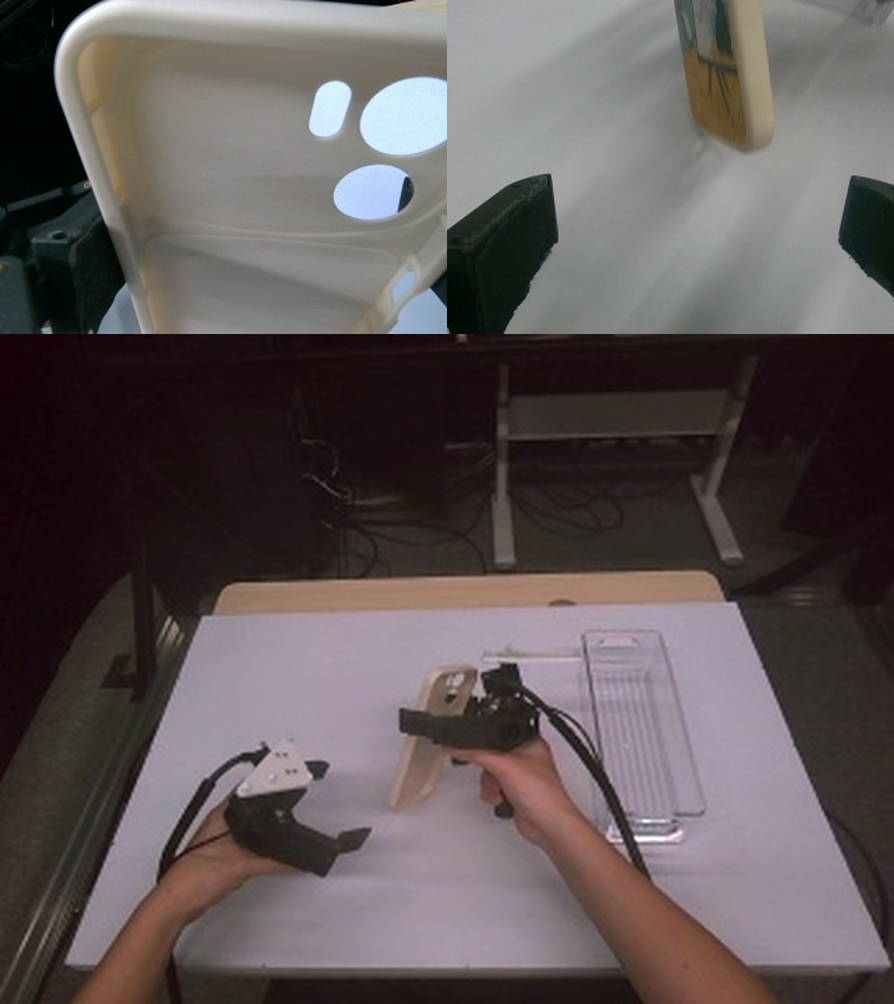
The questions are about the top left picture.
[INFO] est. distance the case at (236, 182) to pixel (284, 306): 5.0 centimetres
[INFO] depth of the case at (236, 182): 7.0 centimetres
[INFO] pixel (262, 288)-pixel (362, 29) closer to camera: pixel (362, 29)
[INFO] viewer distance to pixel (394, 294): 8.1 centimetres
